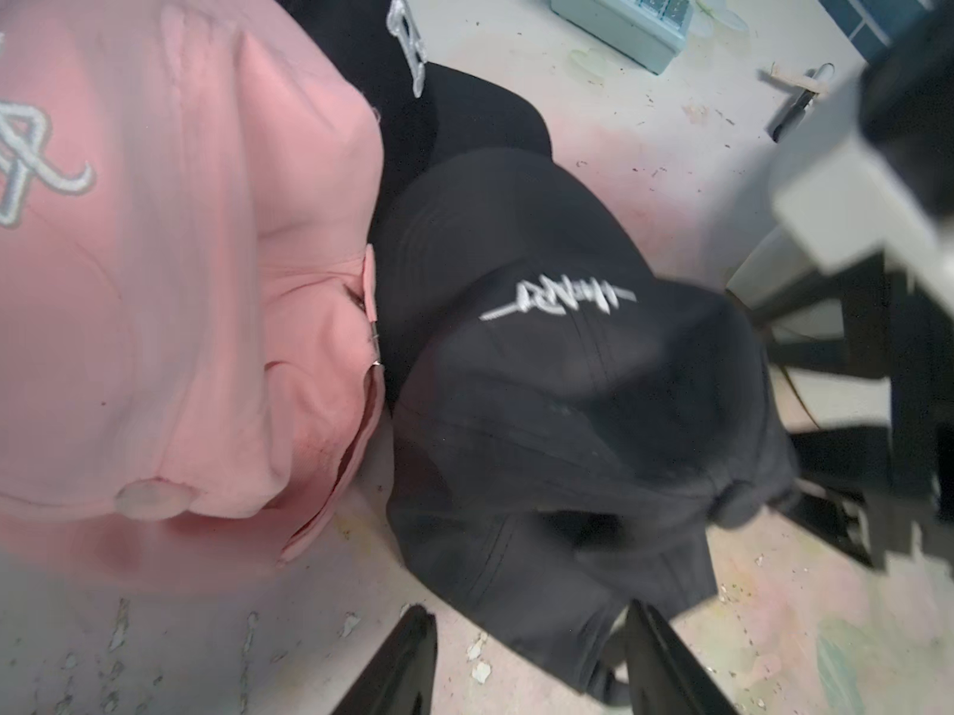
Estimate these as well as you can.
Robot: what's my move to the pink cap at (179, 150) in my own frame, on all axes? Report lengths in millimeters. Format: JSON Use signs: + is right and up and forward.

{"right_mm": -91, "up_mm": 92, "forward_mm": 56}

